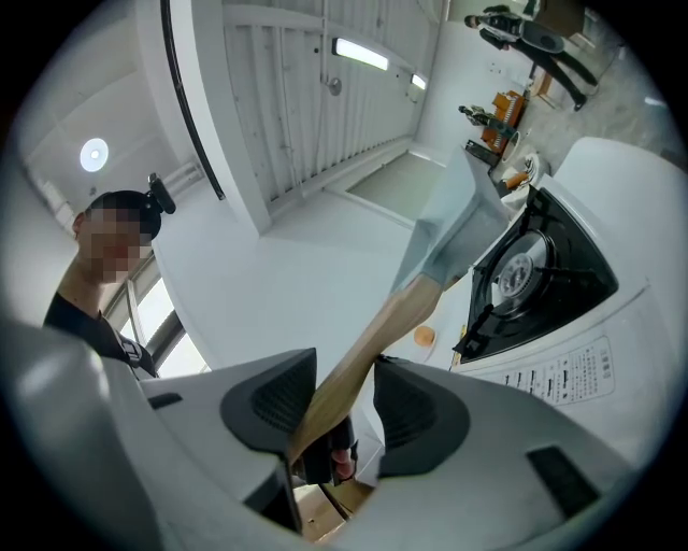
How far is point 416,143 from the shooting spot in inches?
171.69

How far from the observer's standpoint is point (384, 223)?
1.88m

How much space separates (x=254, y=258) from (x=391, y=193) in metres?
2.53

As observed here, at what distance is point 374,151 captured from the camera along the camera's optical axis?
9.998ft

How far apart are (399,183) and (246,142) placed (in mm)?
2797

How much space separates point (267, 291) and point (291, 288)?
22.4 centimetres

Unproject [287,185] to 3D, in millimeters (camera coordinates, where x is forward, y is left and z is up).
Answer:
(1925, 767, 1138)

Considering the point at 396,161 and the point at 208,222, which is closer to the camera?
the point at 208,222

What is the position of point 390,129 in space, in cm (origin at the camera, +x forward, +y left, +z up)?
(326.4, -114.7, 362.1)

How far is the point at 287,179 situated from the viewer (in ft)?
6.10

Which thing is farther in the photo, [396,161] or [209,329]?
[396,161]

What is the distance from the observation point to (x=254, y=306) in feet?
4.10

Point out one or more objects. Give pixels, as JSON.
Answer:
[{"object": "pan", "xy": [456, 231]}, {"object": "burner", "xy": [538, 263]}]

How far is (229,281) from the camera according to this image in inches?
53.37

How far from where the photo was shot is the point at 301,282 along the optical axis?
139.7 cm

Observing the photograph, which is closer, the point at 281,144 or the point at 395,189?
the point at 281,144

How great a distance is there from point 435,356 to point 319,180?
8.047 ft

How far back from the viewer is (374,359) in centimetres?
9.4
